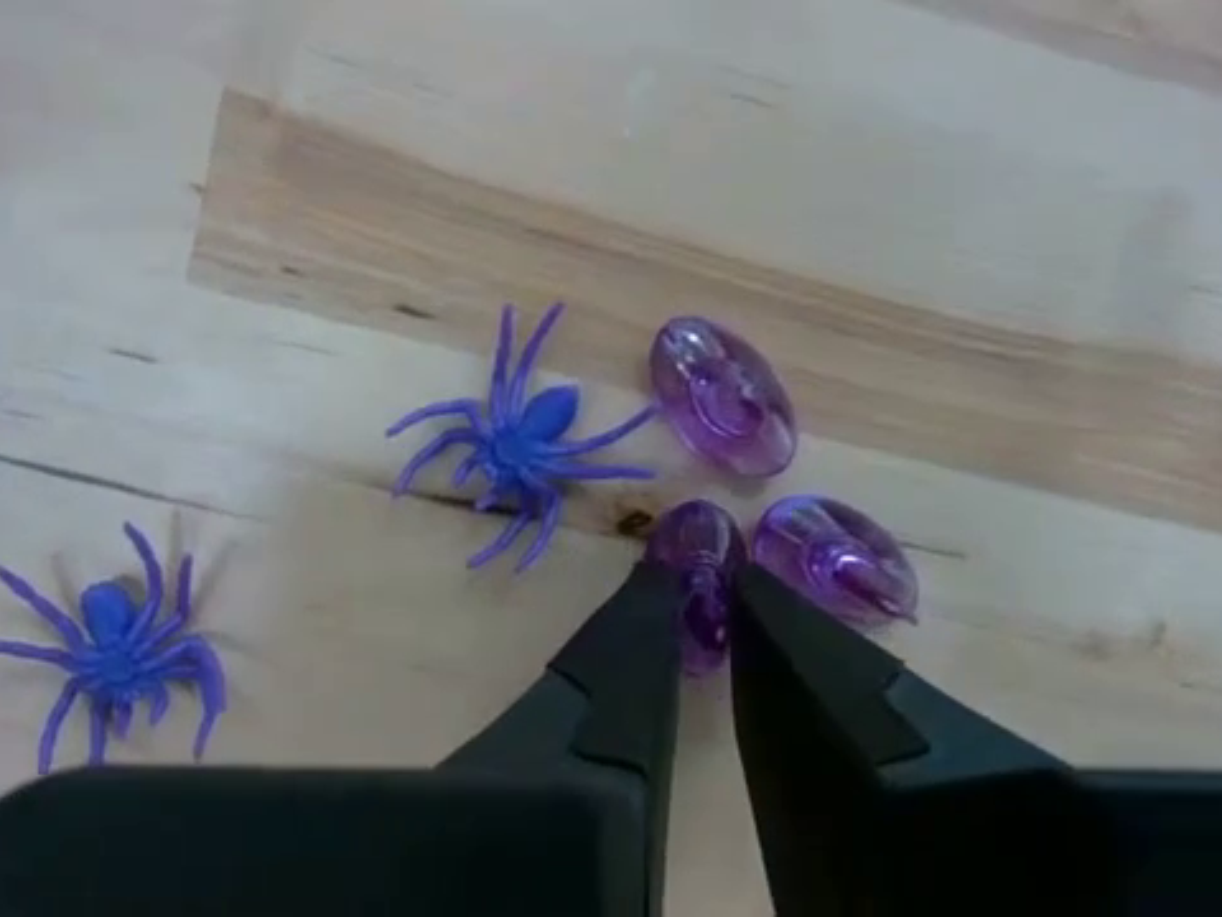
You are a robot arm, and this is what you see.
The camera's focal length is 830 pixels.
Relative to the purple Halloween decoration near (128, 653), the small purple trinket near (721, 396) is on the right in the image.
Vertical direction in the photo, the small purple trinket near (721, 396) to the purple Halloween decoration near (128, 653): down.
